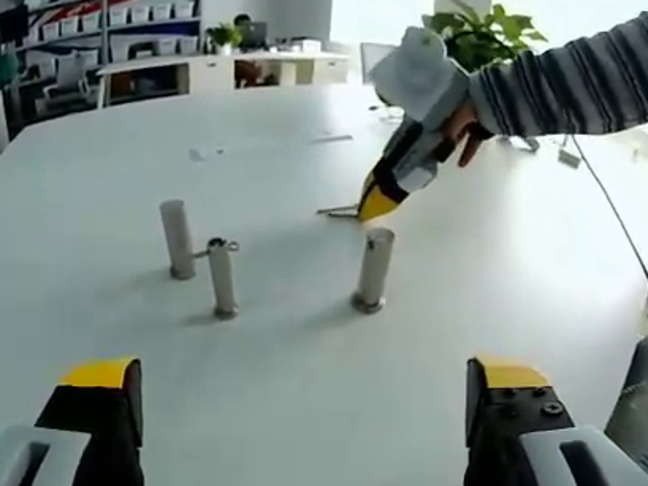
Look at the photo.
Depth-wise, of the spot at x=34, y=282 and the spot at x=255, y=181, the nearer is the spot at x=34, y=282.
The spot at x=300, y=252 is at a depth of 309 mm.
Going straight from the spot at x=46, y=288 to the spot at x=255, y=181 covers 287 mm.
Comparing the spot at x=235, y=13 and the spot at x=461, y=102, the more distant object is the spot at x=235, y=13.
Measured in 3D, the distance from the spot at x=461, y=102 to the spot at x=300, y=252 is 199 mm.
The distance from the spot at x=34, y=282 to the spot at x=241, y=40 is 3658 mm.
